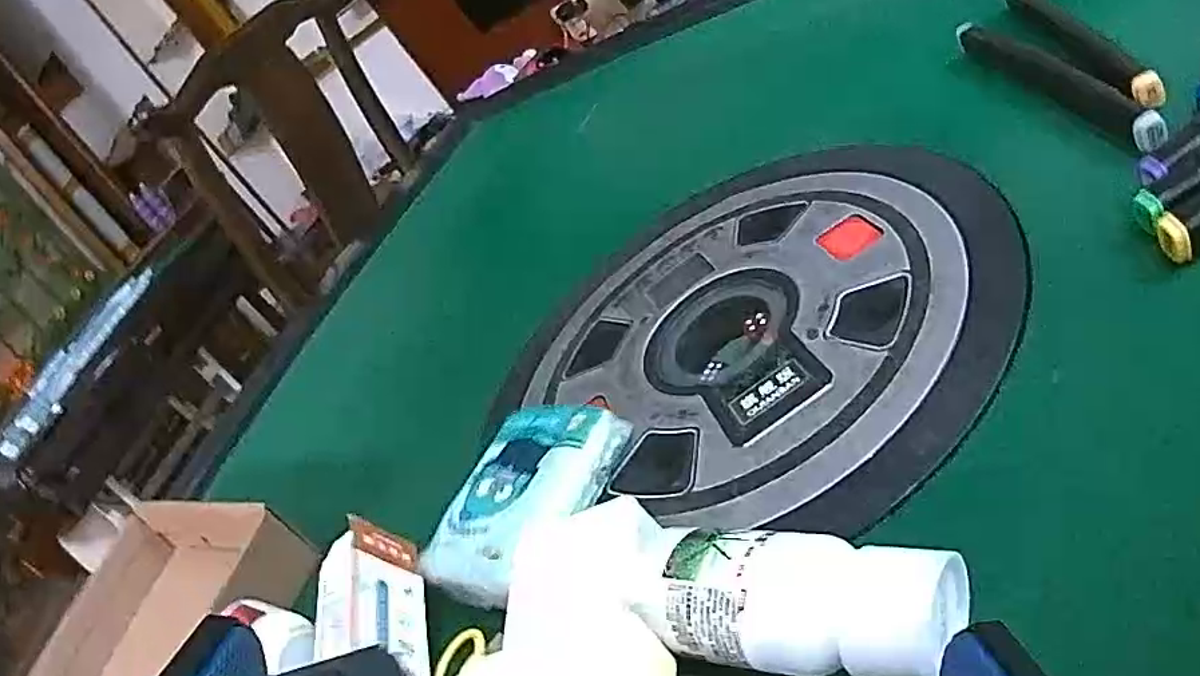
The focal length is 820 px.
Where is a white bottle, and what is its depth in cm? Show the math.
Pixel: (764, 600)
Opposite edges: (743, 665), (765, 532)
Apparent size = sqrt((765 - 743)^2 + (665 - 532)^2) = 135 px
True size: about 3.2 cm
Distance from the camera = focal length * true size / apparent size = 820 * 3.2 / 135 = 19.4 cm
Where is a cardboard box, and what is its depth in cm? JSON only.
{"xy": [178, 558], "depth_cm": 46.6}
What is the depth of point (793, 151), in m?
0.380
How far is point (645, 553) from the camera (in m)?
0.207
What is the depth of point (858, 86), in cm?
39.1
